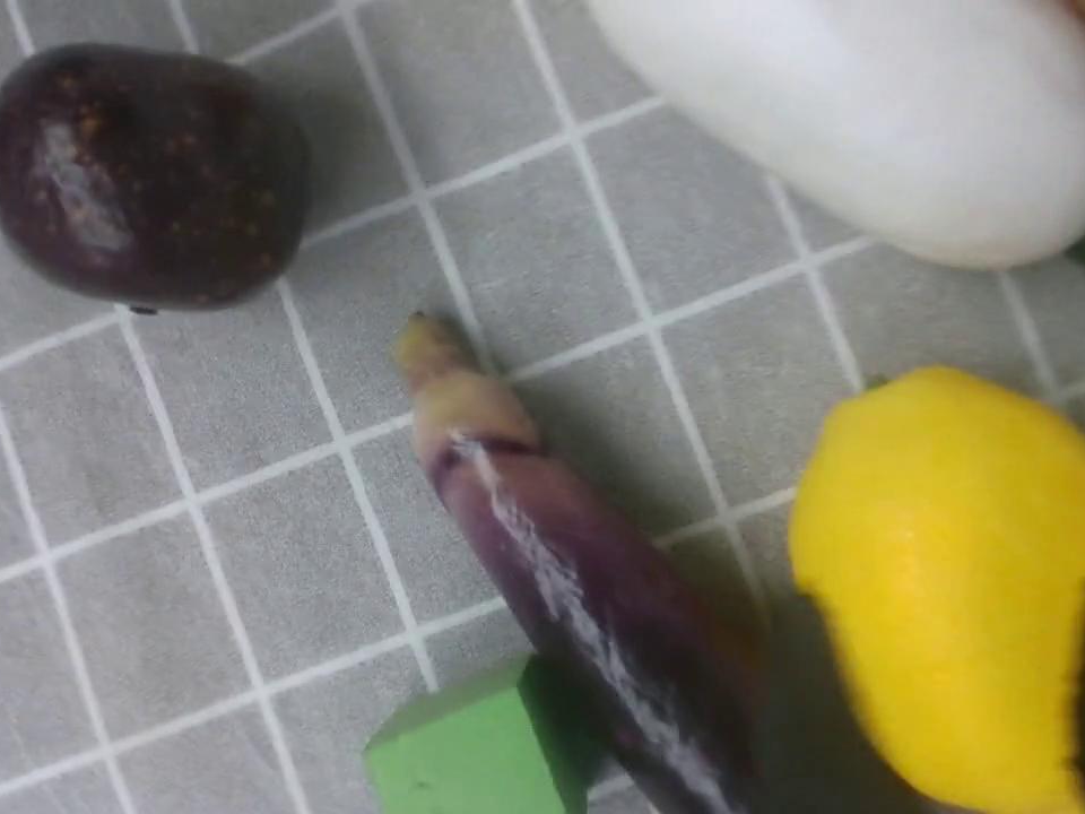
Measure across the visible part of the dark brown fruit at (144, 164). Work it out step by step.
Real size ~ 4.9 cm
Edge pixels: (126, 303), (160, 54)
Size in the image = sqrt((160 - 126)**2 + (303 - 54)**2) = 251 px
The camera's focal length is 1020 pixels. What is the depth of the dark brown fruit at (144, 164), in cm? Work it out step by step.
Depth = focal length * real size / size in the image = 1020 * 4.9 / 251 = 19.9 cm
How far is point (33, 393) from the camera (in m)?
0.257
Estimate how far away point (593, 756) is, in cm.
23.9
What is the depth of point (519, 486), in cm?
21.5
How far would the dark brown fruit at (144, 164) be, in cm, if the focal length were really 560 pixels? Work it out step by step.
Depth = focal length * real size / size in the image = 560 * 4.9 / 251 = 10.9 cm
